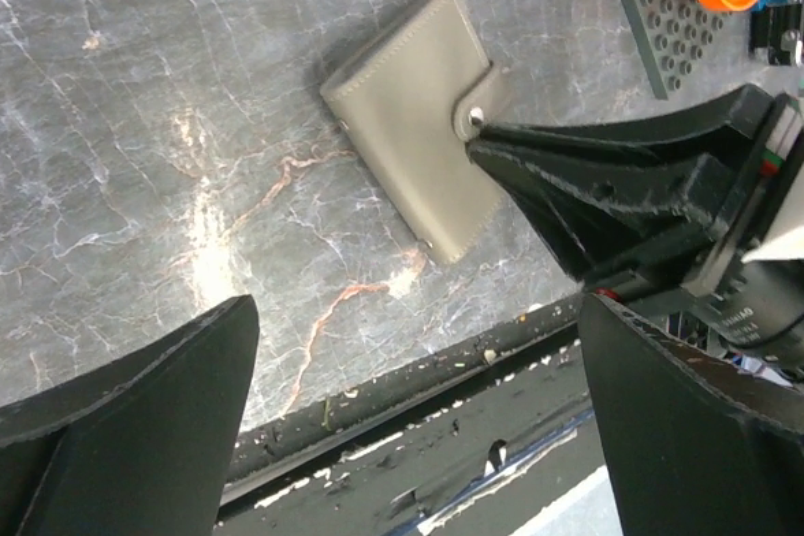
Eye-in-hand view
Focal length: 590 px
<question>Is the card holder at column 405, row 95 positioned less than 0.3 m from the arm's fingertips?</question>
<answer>Yep.</answer>
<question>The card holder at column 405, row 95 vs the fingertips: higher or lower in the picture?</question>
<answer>Higher.</answer>
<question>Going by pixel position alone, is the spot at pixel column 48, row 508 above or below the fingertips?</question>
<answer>Below.</answer>
